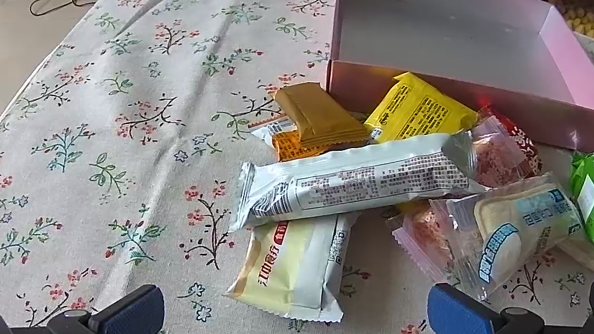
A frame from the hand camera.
<question>Which has more distance from the camera: the flowered cloth or the long silver packet located at x=354, y=181?</question>
<answer>flowered cloth</answer>
<question>between the empty pink box and the brown packet located at x=320, y=118 which is further from camera</question>
<answer>empty pink box</answer>
<question>From this vantage point, how far off is the cream packet located at x=292, y=269? (in cm) A rough figure will do. Just the number.</question>
<answer>21</answer>
<question>is the cream packet located at x=292, y=269 over 3.2 cm wide</question>
<answer>yes</answer>
<question>What depth does the camera see the yellow packet located at x=419, y=110 at? (in cm) A rough figure will do. Just the number.</question>
<answer>24</answer>
